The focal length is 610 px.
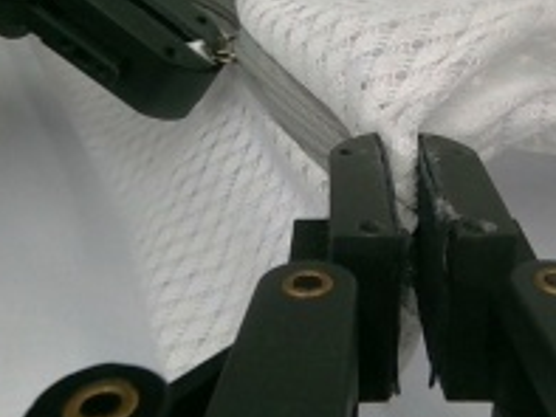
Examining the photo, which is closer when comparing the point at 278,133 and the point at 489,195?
the point at 489,195

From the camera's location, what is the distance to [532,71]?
12.2 centimetres

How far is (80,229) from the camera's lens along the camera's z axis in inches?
9.46

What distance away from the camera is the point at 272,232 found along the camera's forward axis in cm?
14.8

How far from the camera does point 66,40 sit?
0.16m

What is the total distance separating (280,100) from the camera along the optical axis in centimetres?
14.7

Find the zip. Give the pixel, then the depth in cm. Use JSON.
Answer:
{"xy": [289, 97], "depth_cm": 14.4}

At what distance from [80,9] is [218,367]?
4.48 inches

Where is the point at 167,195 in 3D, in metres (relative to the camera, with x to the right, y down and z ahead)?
(-0.031, -0.004, 0.183)

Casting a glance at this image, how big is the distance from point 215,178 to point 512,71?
0.275 ft

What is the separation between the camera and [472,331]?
0.255ft

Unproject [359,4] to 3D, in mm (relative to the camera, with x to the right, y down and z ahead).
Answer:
(19, -47, 137)

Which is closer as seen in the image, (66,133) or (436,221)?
(436,221)

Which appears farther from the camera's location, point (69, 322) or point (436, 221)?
point (69, 322)

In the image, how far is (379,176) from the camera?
9.3cm

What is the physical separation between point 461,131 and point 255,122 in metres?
0.06

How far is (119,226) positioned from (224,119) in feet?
0.27

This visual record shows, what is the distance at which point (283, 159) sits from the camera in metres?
0.15
